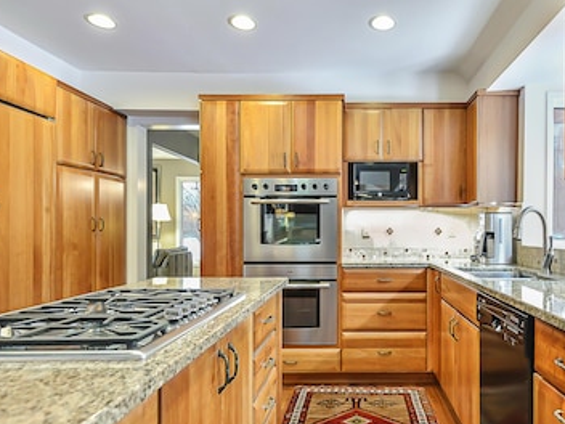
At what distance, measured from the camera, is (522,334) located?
1280 mm

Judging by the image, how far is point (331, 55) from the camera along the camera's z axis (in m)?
3.35

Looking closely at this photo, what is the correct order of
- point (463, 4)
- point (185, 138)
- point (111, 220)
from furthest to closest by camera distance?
point (185, 138) → point (111, 220) → point (463, 4)

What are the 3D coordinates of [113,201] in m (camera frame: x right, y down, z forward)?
(-1.33, -0.07, 3.79)

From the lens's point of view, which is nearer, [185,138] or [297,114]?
[297,114]

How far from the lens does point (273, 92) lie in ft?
12.6

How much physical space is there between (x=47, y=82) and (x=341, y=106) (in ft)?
6.37

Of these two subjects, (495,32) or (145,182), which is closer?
(495,32)

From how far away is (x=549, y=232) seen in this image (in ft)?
8.22

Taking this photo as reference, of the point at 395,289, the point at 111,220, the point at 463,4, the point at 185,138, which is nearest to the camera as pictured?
the point at 463,4

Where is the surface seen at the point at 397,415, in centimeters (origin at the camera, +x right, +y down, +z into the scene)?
(73, 129, 248)

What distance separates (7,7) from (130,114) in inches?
44.4

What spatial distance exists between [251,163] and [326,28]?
45.3 inches

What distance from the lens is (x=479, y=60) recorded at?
9.92 ft

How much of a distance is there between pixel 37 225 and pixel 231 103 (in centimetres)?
157

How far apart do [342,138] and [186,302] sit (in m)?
2.35

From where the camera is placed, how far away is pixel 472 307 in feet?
6.35

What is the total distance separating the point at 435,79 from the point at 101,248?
121 inches

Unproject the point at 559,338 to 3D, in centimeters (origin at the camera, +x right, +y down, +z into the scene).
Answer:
(80, 36, 106)

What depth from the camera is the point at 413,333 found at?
2.99 metres

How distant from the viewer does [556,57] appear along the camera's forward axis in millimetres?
2295

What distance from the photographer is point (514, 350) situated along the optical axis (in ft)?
4.44
